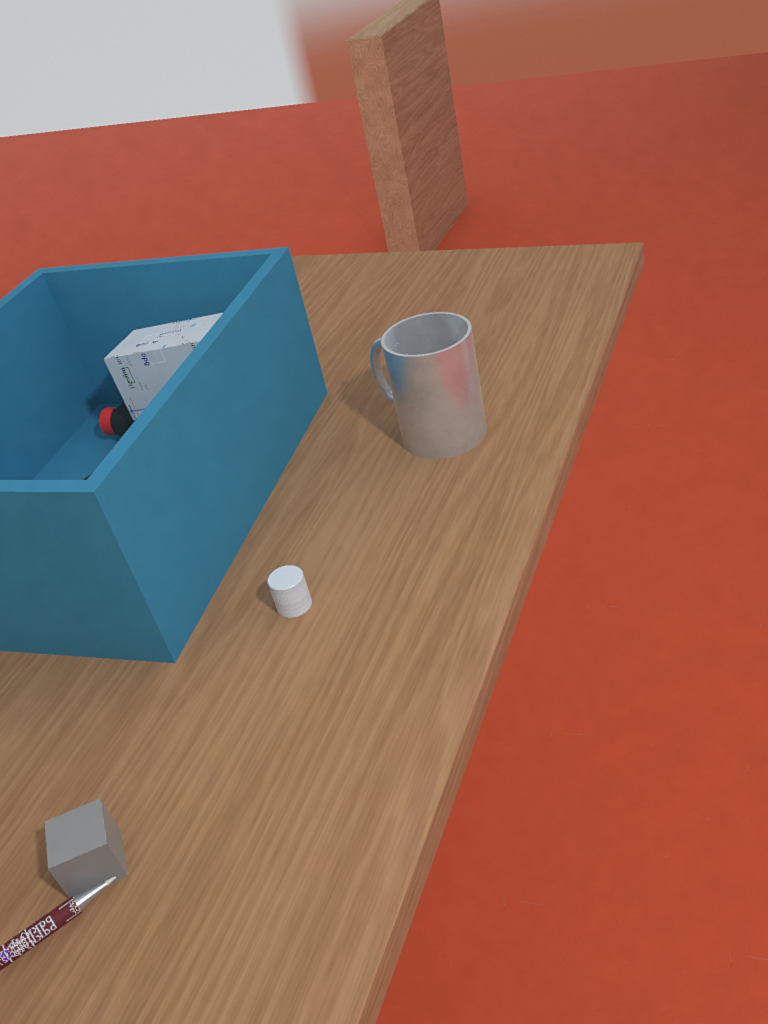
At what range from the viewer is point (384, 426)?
95.4 centimetres

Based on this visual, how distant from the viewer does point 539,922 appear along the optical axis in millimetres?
1287

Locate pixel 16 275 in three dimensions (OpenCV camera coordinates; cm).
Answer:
(-151.7, -97.6, 386.4)

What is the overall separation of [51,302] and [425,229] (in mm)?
2263

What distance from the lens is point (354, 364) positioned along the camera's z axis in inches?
42.23

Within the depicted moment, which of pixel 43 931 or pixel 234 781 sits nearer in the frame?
pixel 43 931

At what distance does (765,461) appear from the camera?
197.5cm

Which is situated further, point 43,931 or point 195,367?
point 195,367

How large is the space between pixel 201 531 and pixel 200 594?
5.2cm

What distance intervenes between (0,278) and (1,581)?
3549 mm

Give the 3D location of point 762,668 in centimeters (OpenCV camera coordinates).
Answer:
(62.8, 25.9, 155.2)

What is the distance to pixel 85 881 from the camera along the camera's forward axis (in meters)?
0.579

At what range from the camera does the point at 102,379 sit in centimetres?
108.6

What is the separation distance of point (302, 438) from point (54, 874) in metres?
0.510

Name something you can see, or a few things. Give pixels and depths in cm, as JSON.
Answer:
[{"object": "cylinder", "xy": [289, 591], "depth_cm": 73.5}]

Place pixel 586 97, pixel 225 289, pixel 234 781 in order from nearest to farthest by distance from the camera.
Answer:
pixel 234 781
pixel 225 289
pixel 586 97

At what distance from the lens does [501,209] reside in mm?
3396

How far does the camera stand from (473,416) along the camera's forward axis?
0.876 metres
